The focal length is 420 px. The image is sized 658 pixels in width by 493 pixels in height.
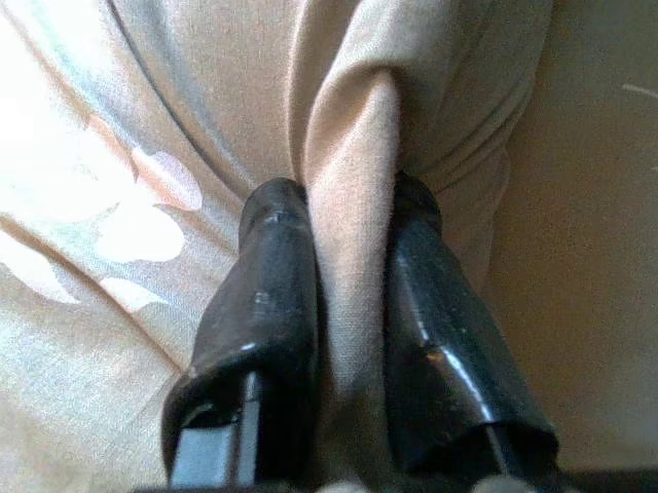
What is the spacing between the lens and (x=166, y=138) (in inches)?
3.94

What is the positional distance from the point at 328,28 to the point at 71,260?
77 mm

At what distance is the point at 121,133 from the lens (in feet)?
0.34

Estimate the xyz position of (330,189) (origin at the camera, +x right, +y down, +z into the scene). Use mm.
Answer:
(0, -8, 68)

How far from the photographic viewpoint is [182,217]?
0.328 feet

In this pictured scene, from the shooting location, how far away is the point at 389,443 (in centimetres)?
5.9

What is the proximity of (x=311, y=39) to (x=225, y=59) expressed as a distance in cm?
2.6

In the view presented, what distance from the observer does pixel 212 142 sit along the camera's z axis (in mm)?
97

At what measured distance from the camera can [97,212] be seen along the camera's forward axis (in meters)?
0.10

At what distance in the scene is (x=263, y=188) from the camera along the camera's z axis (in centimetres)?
7.8

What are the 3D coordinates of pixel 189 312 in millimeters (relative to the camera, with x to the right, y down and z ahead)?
(-30, 16, 89)

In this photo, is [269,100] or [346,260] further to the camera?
[269,100]

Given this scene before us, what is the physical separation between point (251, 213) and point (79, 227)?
2.07 inches

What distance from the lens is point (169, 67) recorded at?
0.10 meters

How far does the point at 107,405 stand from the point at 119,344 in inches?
0.50

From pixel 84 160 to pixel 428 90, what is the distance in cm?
8.6

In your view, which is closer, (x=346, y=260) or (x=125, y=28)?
(x=346, y=260)

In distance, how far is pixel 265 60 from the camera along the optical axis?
87mm

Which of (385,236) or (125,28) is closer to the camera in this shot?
(385,236)

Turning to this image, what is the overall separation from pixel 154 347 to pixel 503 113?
0.331 ft

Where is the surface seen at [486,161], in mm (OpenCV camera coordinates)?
(41, -20, 109)
